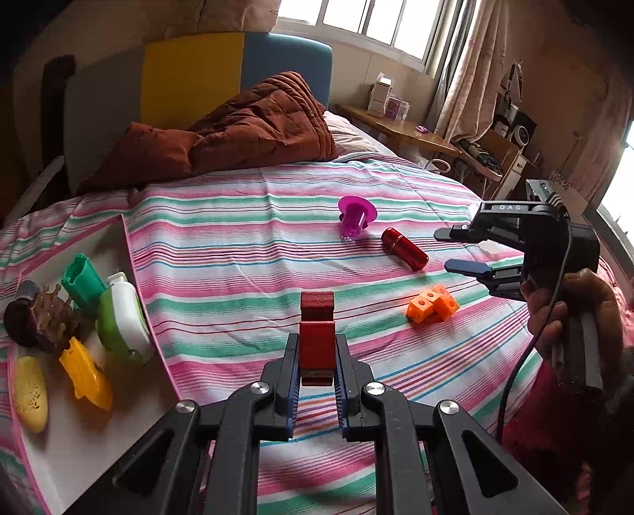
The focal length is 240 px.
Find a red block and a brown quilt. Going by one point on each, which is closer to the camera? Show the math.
Red block: at (317, 304), depth ≈ 11.1 cm
Brown quilt: at (274, 124), depth ≈ 42.7 cm
Depths: 11.1 < 42.7
Closer: red block
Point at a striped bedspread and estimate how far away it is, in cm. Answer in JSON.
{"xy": [228, 249], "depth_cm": 26.5}
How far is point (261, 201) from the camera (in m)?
0.34
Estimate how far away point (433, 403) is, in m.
0.18
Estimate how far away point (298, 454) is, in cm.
13.9
